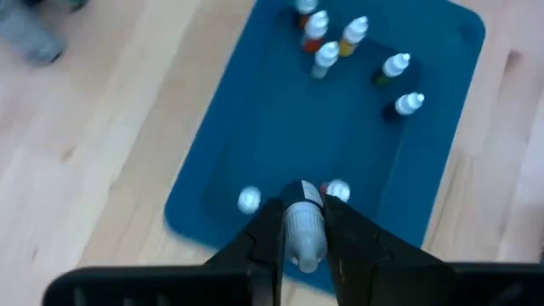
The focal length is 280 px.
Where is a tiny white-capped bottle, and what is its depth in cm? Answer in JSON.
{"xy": [316, 26], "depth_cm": 23.5}
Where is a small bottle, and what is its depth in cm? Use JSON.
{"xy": [397, 63], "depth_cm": 24.2}
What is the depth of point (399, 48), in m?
0.281
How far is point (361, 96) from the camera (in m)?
0.279
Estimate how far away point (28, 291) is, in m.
0.233
